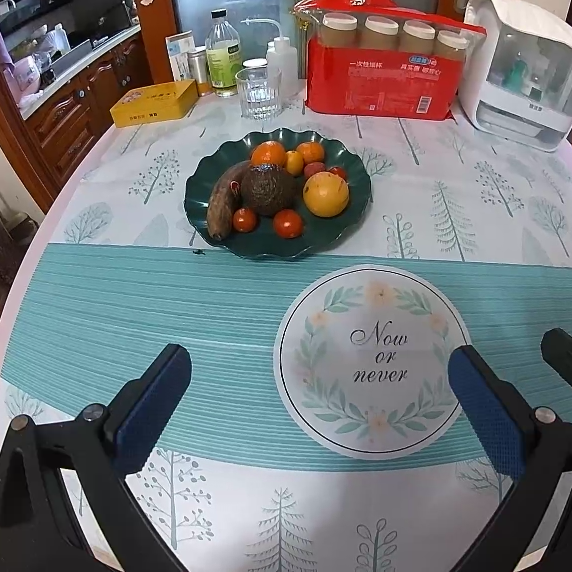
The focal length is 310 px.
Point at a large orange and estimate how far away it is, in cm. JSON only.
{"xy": [266, 152], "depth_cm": 37.1}
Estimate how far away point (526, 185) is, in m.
0.448
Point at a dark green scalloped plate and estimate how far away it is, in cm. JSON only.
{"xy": [322, 231], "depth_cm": 36.1}
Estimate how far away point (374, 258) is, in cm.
35.3
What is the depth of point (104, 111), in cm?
128.3
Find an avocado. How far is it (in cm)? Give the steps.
Location: (268, 188)
Edges: (245, 176), (291, 203)
Apparent span = √((291 − 245)² + (203 − 176)²) = 53 px
Real span ≈ 6.2 cm
Distance = focal length × real span / apparent span = 310 × 6.2 / 53 = 36.3 cm
